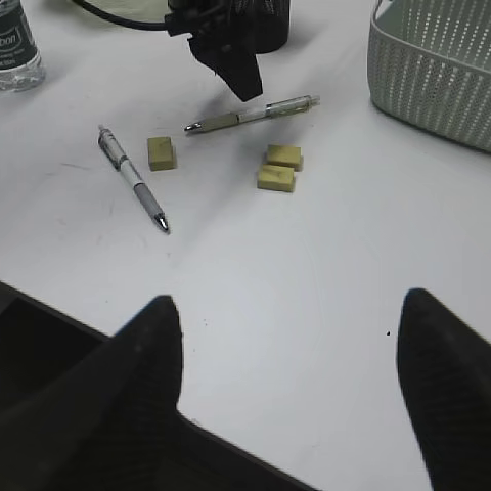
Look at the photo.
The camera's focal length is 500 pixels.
(1) Right or left: which way to slide the gripper toward the yellow eraser at [273, 178]?
Solution: Left.
(2) How far ahead of your fingertips is the yellow eraser at [273, 178], counting only the way the gripper faces (centimeters)?
Solution: Approx. 32.0 cm.
